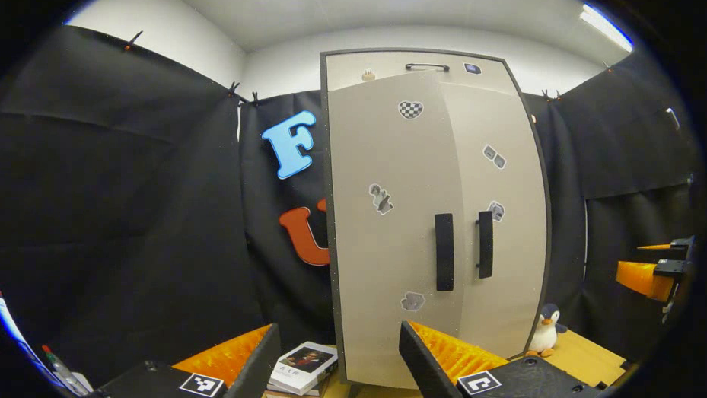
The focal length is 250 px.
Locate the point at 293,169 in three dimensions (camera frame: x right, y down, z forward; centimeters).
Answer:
(-27.6, -15.9, 110.9)

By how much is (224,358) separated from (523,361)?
135 millimetres

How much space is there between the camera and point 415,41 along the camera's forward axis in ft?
5.005

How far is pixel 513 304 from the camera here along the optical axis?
1.327 ft

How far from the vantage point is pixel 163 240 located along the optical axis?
2.062ft

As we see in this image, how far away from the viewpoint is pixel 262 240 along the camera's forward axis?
108.9 centimetres

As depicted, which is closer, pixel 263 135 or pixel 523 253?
pixel 523 253

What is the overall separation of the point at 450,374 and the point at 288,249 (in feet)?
3.628

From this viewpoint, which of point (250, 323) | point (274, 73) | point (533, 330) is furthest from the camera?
point (274, 73)

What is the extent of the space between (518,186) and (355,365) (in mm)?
578

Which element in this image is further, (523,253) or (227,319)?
(227,319)

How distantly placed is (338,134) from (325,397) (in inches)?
30.87

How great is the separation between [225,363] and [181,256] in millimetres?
834

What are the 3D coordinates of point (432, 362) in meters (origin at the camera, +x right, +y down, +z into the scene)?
(0.037, 0.083, 0.084)

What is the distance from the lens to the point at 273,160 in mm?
1124

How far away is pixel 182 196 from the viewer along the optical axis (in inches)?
28.88

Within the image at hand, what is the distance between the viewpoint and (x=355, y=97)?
1.486 feet

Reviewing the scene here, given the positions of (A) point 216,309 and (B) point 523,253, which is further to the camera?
(A) point 216,309

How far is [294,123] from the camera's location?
3.638 ft

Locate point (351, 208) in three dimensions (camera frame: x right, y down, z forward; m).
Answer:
(-0.004, 0.019, 0.460)

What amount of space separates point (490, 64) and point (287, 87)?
145.4cm

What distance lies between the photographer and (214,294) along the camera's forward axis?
79.8 cm

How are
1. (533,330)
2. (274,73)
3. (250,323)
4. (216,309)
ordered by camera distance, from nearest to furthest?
(533,330), (216,309), (250,323), (274,73)
